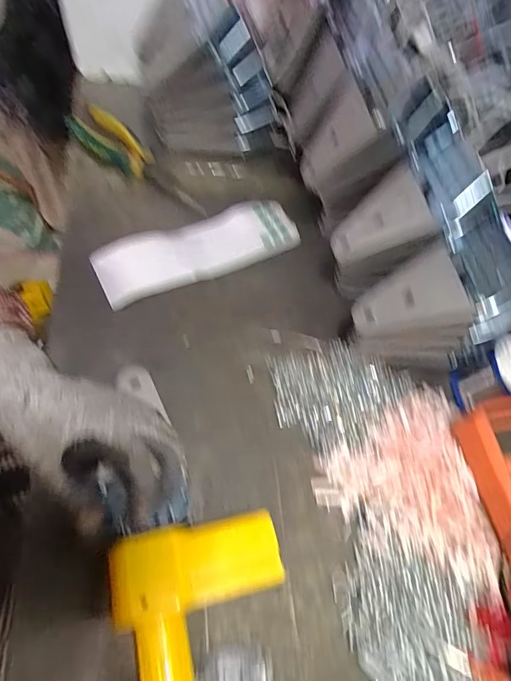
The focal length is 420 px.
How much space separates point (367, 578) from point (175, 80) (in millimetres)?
524

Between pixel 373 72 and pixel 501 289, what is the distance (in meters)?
0.21

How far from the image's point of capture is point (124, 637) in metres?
0.29

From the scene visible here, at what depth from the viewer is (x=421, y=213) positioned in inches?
13.45

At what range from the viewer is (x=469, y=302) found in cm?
33.3

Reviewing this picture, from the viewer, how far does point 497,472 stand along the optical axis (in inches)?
12.66

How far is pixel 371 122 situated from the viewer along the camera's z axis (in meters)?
0.34

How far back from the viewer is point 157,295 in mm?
410

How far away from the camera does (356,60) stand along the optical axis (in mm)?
354

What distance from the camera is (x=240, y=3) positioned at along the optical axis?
0.47 m

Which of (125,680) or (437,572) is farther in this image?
(437,572)

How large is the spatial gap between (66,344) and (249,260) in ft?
0.67

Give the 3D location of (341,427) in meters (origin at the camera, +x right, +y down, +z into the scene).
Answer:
(0.079, 0.080, 0.381)

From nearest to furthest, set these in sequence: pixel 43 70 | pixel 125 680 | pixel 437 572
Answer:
pixel 125 680 → pixel 437 572 → pixel 43 70

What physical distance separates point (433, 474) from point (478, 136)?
0.993ft

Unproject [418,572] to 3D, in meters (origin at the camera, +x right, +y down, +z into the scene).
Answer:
(0.128, 0.182, 0.327)

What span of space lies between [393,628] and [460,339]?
0.24 m

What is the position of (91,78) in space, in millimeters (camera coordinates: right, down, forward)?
(-219, -351, 555)

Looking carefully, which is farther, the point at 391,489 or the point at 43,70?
the point at 43,70

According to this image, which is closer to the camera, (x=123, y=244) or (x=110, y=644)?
(x=110, y=644)

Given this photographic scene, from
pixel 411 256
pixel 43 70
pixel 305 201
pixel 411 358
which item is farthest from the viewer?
pixel 43 70

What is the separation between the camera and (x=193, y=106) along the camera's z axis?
474mm

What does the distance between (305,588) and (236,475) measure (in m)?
0.10
